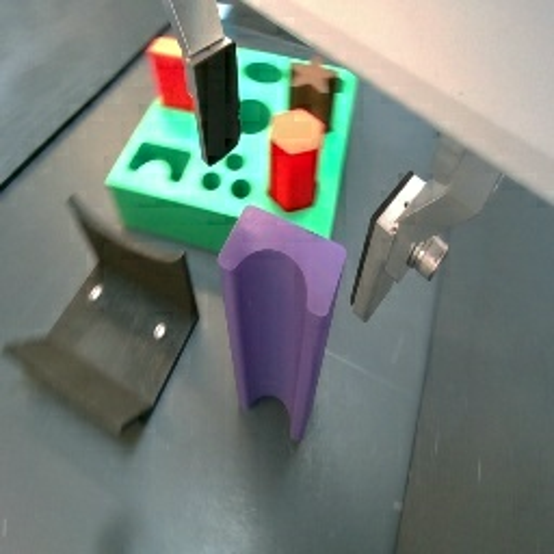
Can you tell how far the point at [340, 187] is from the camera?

41.1 centimetres.

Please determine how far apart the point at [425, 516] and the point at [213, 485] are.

15.5 centimetres.

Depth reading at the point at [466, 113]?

6.6 centimetres.

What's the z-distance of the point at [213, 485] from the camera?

26.1 centimetres.

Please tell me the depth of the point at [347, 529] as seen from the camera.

24.8 centimetres.

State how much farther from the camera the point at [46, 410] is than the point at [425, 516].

5.2 centimetres.

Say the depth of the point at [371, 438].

27.8 centimetres.

